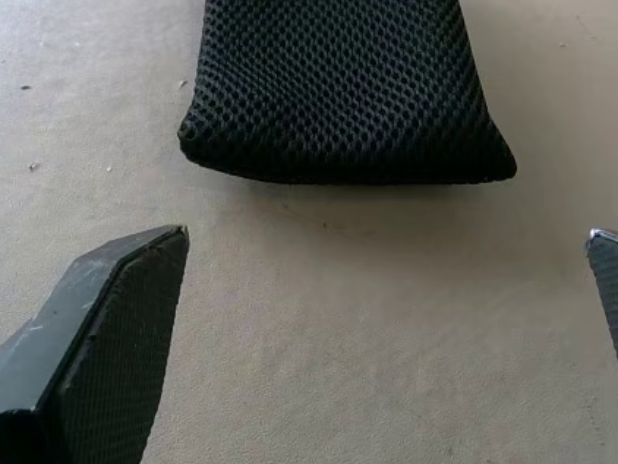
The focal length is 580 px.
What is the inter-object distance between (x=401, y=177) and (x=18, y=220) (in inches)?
4.11

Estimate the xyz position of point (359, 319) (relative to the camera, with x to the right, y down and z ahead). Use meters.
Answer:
(0.013, 0.022, 0.147)

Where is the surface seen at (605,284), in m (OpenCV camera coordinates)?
(0.051, 0.009, 0.099)

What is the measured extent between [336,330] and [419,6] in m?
0.116

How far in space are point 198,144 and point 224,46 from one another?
1.72 inches

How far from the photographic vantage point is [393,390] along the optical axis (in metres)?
0.138

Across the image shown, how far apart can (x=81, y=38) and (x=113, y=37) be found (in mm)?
10

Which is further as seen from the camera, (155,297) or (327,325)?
(327,325)

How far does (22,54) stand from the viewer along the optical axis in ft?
0.606

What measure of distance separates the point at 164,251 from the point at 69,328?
0.026 metres

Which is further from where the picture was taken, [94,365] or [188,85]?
[188,85]

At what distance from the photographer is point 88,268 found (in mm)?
76

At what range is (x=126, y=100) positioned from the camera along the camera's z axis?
0.182 meters

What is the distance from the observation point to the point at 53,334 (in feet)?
0.215

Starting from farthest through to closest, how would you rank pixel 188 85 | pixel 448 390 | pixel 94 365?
pixel 188 85 > pixel 448 390 > pixel 94 365

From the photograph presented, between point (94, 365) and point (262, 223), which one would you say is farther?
point (262, 223)

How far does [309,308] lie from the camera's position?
14.8cm

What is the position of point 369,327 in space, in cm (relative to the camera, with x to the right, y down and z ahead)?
(1.5, 2.4, 14.6)

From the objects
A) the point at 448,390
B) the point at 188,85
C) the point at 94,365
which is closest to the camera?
the point at 94,365

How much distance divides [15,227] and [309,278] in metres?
0.077

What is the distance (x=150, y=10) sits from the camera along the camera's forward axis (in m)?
0.211

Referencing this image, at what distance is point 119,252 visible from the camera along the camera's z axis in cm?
8.0

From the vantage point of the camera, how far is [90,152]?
167mm
